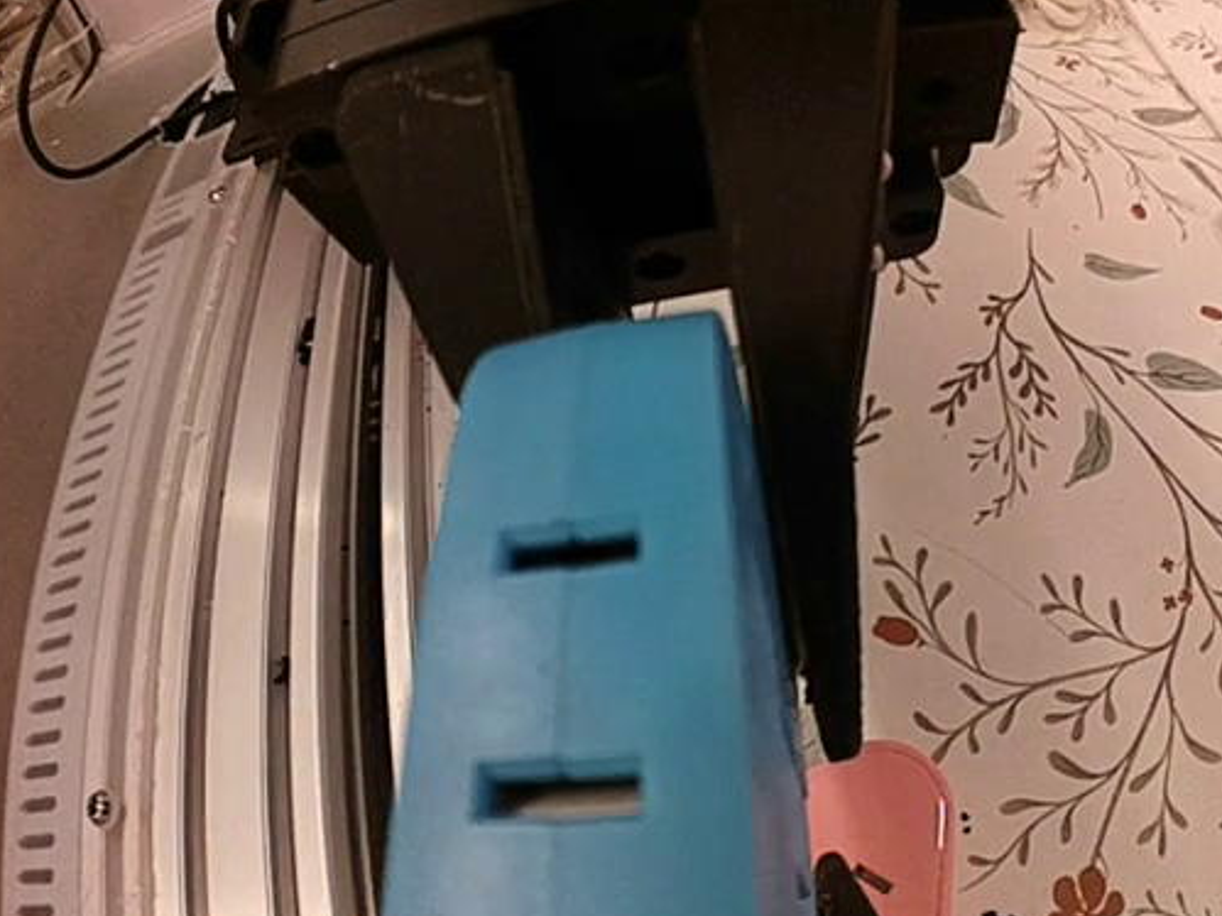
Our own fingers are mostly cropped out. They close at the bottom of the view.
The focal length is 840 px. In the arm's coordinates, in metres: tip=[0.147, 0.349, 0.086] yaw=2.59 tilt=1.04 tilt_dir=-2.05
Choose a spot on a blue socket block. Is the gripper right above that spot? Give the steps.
Blue socket block: at (601, 868)
Where the gripper would land: (726, 889)
Gap right in the image: about 0.005 m (as if seen from straight overhead; perspective puts the point's pixel left of the landing spot)
Gap up in the image: about -0.005 m (as if seen from straight overhead; perspective puts the point's pixel above the landing spot)
Image right, in the arm's axes = (cos(yaw), sin(yaw)) = (cos(2.59), sin(2.59)) = (-0.852, 0.524)
Image up, in the arm's axes = (-sin(yaw), cos(yaw)) = (-0.524, -0.852)
Move = gap right * image right + gap up * image up = 0.005 * (-0.852, 0.524) + (-0.005) * (-0.524, -0.852) = (-0.002, 0.007) m
Target = tip + move = (0.147, 0.349) + (-0.002, 0.007) = (0.145, 0.356) m
Distance to move = sqrt((-0.002)^2 + 0.007^2) = 0.007 m
Lined up (within 0.02 m)? 0.007 < 0.02, so yes
